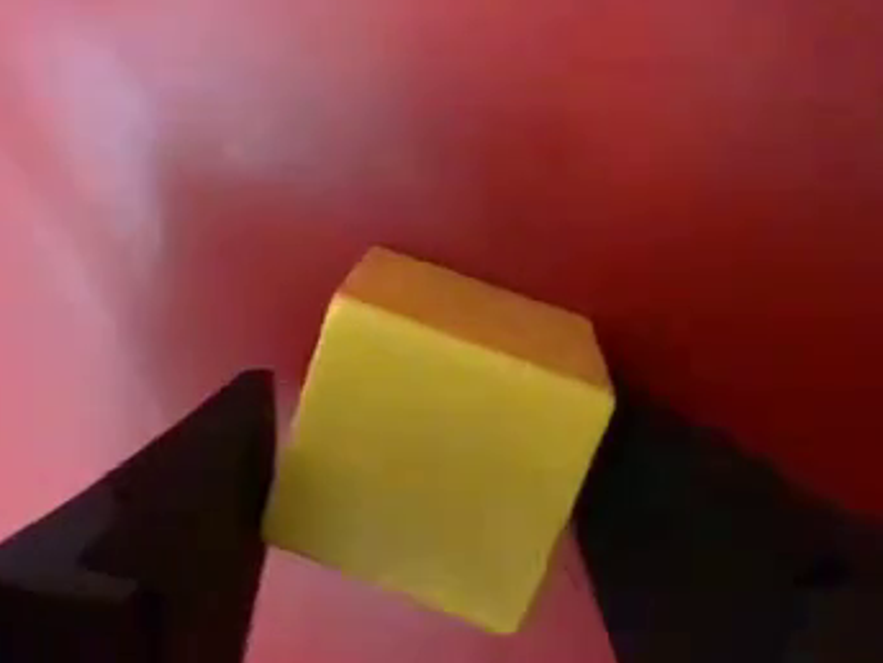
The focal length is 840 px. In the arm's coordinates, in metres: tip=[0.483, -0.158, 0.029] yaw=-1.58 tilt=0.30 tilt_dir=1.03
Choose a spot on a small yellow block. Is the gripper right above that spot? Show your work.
Small yellow block: pixel (455, 402)
Where the gripper would land: (440, 412)
Gap right in the picture ≈ 0.005 m
Gap up in the picture ≈ 0.009 m
Picture right, in the arm's axes = (cos(yaw), sin(yaw)) = (cos(-1.58), sin(-1.58)) = (-0.009, -1.000)
Picture up, in the arm's axes = (-sin(yaw), cos(yaw)) = (1.000, -0.009)
Move = gap right · picture right + gap up · picture up = 0.005 · (-0.009, -1.000) + 0.009 · (1.000, -0.009) = (0.009, -0.005) m
Target = tip + move = (0.483, -0.158) + (0.009, -0.005) = (0.492, -0.163) m
Length of the move = √(0.009² + (-0.005)²) = 0.010 m
Lined up (within 0.02 m)? 0.010 < 0.02, so yes
